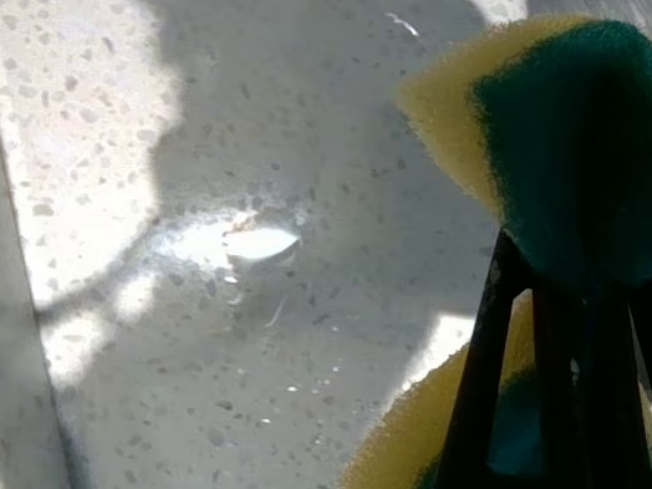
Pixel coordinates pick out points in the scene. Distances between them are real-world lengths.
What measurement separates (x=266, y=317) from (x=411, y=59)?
9.2 cm

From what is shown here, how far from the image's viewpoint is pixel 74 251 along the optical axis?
0.854 ft

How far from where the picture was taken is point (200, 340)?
26.3 cm

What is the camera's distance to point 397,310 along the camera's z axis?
0.26 m

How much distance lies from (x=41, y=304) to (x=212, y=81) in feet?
0.28

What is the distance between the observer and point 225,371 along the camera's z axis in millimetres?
264

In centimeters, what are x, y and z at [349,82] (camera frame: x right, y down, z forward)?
(0.8, -4.9, 24.9)

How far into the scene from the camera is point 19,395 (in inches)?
9.71

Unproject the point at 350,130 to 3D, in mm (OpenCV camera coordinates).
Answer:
(8, -35, 251)

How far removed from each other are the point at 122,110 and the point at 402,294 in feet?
0.33

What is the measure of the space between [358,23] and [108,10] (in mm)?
71

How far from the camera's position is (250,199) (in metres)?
0.26

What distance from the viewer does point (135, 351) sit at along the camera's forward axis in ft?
0.87

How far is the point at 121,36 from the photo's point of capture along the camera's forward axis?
0.25 meters

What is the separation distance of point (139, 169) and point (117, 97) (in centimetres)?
2.2

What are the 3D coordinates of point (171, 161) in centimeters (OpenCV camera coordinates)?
(-4.4, -2.5, 25.5)

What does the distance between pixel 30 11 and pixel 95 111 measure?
0.03m

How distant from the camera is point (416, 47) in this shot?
0.808 ft
